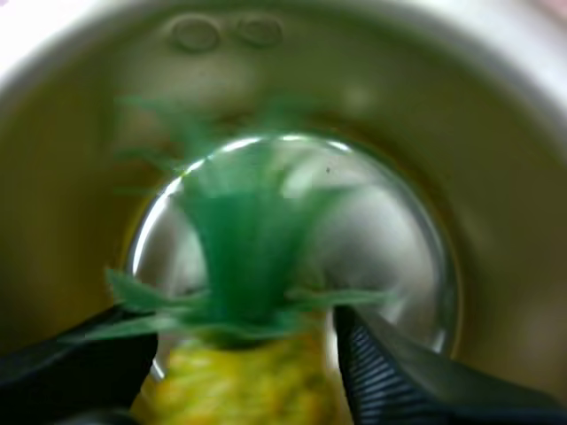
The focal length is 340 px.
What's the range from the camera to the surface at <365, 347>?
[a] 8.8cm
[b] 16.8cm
a

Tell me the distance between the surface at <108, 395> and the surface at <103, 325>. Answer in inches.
0.7in

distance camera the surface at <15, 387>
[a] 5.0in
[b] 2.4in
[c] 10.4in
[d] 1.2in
b

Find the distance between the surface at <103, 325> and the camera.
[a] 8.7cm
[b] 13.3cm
a

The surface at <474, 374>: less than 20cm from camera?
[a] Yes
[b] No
a

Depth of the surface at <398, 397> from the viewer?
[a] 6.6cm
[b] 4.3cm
a

